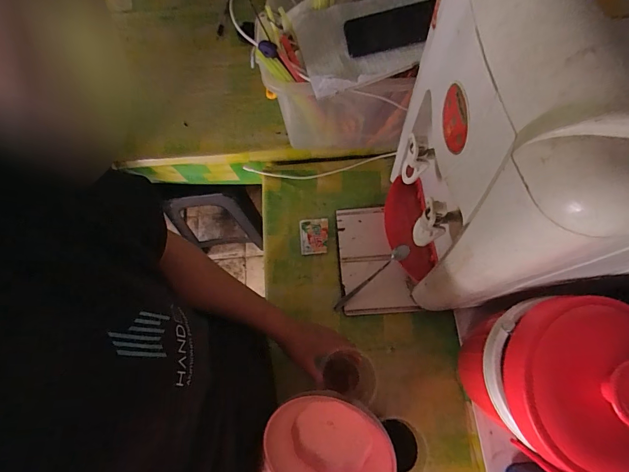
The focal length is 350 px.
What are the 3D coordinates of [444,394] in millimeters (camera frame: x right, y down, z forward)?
(227, 276, 612)

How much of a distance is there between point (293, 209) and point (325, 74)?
0.928 feet

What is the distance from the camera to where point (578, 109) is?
213 mm

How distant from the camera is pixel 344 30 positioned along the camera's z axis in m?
0.563

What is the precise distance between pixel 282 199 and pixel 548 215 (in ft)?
1.841

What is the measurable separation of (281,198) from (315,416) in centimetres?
44.8

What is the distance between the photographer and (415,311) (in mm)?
659

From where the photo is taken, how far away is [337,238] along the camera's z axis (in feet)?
2.305

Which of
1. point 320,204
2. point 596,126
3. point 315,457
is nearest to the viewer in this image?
point 596,126

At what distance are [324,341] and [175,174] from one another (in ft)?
1.834

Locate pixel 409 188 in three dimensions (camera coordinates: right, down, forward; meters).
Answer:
(0.186, -0.093, 0.686)

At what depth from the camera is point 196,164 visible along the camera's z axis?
79.1cm

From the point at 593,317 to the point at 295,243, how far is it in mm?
476

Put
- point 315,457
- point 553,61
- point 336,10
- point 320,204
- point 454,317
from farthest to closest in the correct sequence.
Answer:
point 320,204 → point 454,317 → point 336,10 → point 315,457 → point 553,61

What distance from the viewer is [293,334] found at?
19.80 inches

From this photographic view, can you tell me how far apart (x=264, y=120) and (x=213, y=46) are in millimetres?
259

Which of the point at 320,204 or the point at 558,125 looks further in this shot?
the point at 320,204

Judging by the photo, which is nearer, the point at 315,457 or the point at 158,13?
the point at 315,457

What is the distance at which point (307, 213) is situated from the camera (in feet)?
2.396

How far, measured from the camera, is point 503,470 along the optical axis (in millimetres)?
562

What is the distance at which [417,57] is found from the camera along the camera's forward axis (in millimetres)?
505

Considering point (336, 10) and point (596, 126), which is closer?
point (596, 126)

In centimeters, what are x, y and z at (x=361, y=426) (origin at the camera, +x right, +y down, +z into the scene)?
(5.6, 22.7, 41.7)
